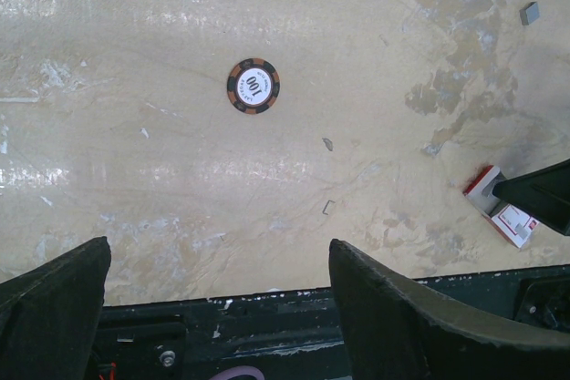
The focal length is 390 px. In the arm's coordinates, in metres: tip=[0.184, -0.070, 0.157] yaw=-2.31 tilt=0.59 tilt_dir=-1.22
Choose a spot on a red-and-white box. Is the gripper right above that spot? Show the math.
Red-and-white box: at (506, 217)
Spot straight below the gripper: (166, 152)
Error right in the image ≈ 0.347 m
Error up in the image ≈ -0.091 m
Image right, in the arm's axes = (cos(yaw), sin(yaw)) = (cos(-2.31), sin(-2.31)) = (-0.674, -0.739)
Image up, in the arm's axes = (-sin(yaw), cos(yaw)) = (0.739, -0.674)
Move = error right × image right + error up × image up = 0.347 × (-0.674, -0.739) + (-0.091) × (0.739, -0.674) = (-0.301, -0.195) m
Target = tip + move = (0.184, -0.070) + (-0.301, -0.195) = (-0.117, -0.265) m
Distance to move = √((-0.301)² + (-0.195)²) = 0.359 m
Lined up (within 0.02 m)? 0.359 ≥ 0.02, so no
